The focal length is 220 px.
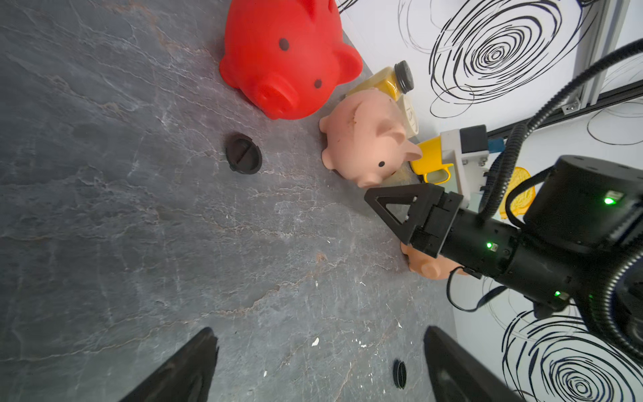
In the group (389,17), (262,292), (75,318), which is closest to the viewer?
(75,318)

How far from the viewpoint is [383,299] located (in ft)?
1.205

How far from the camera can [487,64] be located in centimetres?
57.3

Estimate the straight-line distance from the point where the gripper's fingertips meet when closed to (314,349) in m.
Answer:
0.166

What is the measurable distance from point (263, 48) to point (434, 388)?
20.8 cm

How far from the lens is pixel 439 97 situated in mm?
664

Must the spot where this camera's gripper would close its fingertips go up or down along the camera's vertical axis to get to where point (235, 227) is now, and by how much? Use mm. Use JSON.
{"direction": "up", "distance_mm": 31}

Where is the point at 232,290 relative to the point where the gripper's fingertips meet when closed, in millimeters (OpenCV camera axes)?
(-70, 15, 85)

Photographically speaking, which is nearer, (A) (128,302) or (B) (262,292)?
(A) (128,302)

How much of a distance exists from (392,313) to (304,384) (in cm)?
21.6

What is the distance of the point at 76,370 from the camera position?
112 millimetres

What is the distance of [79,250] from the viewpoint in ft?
0.396

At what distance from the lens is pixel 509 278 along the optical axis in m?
0.214

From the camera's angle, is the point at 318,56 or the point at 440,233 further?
the point at 440,233

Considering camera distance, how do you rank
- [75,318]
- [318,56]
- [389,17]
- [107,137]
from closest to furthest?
[75,318] → [107,137] → [318,56] → [389,17]

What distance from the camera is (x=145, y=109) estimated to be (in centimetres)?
15.7

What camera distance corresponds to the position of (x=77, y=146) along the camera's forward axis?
0.420 ft

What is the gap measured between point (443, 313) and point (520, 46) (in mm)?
644

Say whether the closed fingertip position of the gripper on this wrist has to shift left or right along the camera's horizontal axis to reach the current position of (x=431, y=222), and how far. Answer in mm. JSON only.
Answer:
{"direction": "right", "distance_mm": 114}

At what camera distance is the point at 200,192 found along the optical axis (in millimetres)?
176

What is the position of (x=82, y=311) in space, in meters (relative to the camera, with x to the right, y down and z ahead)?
(-0.124, 0.053, 0.117)

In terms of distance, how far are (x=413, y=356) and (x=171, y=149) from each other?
479 mm

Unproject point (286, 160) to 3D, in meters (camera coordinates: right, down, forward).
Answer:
(-0.038, -0.046, 0.256)

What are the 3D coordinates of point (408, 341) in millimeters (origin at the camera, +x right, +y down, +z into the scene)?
(162, 234, 408)

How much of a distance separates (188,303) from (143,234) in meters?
0.052

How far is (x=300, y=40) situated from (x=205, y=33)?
10.7 centimetres

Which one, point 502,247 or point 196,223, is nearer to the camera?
point 196,223
